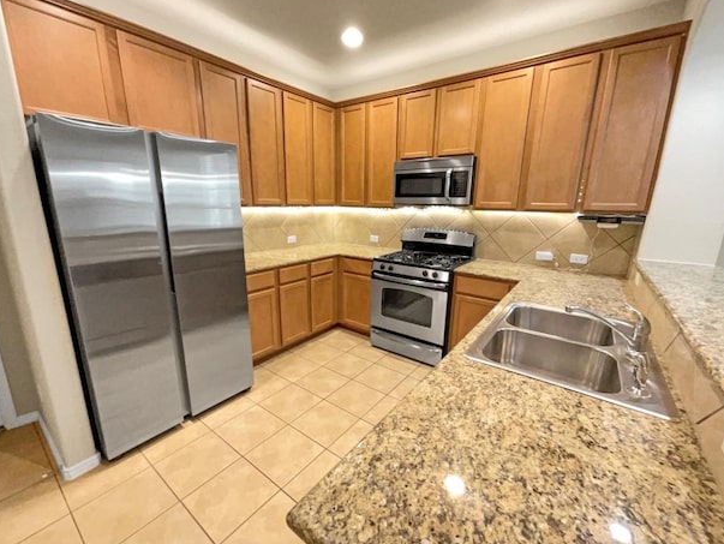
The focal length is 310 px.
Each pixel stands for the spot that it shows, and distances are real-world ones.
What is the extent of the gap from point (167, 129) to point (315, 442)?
2356 millimetres

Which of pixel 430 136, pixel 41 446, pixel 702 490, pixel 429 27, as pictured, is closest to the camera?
pixel 702 490

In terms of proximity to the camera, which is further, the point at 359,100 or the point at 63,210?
the point at 359,100

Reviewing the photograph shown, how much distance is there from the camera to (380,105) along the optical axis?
312 cm

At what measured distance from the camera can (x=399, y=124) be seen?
3.04 m

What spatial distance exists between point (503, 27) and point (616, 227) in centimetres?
178

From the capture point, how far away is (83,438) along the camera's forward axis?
1648 millimetres

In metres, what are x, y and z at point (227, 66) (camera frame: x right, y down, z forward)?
(-1.07, -1.64, 2.45)

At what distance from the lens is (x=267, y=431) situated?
1.99 metres

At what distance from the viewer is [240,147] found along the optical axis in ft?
8.66

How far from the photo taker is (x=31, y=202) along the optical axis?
1.40 m

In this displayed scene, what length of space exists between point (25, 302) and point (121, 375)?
564 millimetres

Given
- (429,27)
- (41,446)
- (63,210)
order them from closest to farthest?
(63,210) → (41,446) → (429,27)

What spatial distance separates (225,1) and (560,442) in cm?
301

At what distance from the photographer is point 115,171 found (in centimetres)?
154

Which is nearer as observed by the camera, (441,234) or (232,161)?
(232,161)

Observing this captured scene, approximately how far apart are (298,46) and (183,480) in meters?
3.33

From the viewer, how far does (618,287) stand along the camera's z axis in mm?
2134

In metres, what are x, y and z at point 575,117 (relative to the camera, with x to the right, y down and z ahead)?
(1.55, -1.12, 2.26)

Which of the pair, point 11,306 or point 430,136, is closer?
point 11,306

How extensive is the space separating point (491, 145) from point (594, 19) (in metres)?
1.07

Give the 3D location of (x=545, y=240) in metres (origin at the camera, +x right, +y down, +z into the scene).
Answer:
(1.59, -0.27, 2.68)

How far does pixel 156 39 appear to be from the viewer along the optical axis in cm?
205
